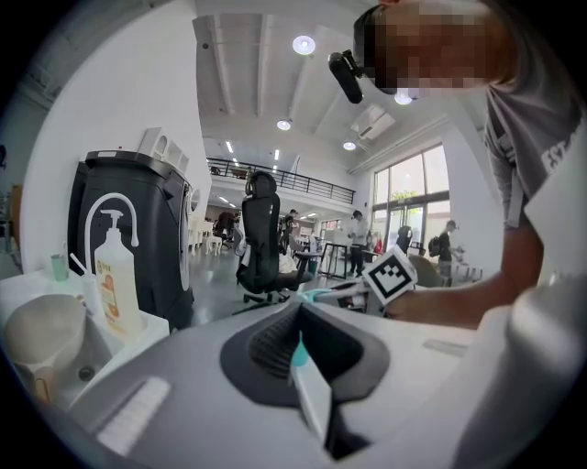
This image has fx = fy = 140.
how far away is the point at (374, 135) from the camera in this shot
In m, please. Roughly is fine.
around 4.4 m
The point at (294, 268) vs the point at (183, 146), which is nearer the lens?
the point at (294, 268)
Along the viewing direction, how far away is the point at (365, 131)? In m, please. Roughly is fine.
around 3.7 m
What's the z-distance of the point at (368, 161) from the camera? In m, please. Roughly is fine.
around 5.3 m
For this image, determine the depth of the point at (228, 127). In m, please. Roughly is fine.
around 4.9 m
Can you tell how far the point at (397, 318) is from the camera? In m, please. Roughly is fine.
around 0.2 m
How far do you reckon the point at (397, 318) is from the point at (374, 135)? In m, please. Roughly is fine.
around 6.5 m
